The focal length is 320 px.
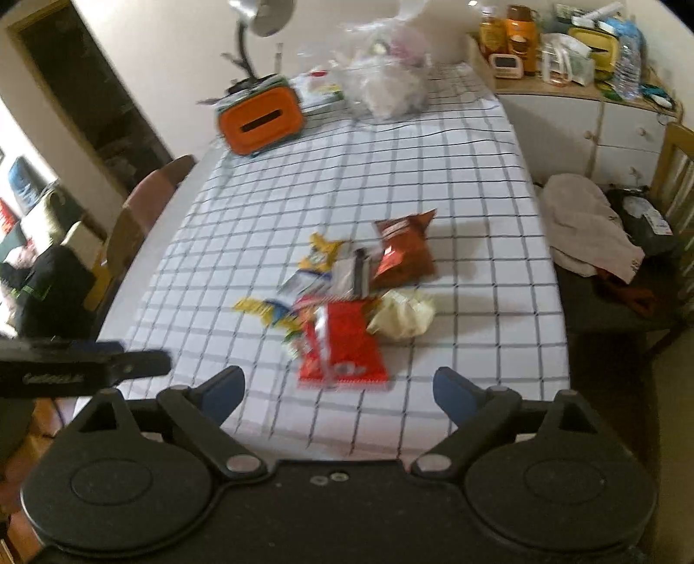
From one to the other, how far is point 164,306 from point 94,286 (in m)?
1.594

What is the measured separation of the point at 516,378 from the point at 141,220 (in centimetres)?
95.9

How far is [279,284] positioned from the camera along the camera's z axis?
1.478 ft

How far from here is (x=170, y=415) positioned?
2.80 inches

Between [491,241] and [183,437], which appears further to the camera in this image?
[491,241]

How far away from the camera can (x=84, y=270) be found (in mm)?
1495

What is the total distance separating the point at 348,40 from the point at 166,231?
58.1 centimetres

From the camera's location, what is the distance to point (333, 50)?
1.844 feet

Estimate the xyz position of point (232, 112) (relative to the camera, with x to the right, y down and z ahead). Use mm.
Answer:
(-231, -392, 590)

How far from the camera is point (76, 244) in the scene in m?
1.464

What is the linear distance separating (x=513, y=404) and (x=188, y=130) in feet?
4.672

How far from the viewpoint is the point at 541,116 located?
0.571 m

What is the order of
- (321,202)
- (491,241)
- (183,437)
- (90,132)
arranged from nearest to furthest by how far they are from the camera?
(183,437) < (491,241) < (321,202) < (90,132)

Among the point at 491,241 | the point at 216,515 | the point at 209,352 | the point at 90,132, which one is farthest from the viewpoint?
the point at 90,132

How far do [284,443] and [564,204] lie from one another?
79.4 centimetres

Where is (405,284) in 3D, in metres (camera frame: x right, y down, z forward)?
(0.080, -0.012, 0.387)

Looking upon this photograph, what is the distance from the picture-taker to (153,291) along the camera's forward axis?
1.779 ft

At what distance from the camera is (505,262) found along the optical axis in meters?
0.361

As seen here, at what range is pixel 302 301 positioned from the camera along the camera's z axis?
1.186ft

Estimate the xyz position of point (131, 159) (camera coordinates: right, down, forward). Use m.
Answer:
(-2.303, -1.496, 2.790)

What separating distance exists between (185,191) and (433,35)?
0.834 metres

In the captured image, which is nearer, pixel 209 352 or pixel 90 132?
pixel 209 352

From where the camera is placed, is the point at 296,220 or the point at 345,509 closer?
the point at 345,509
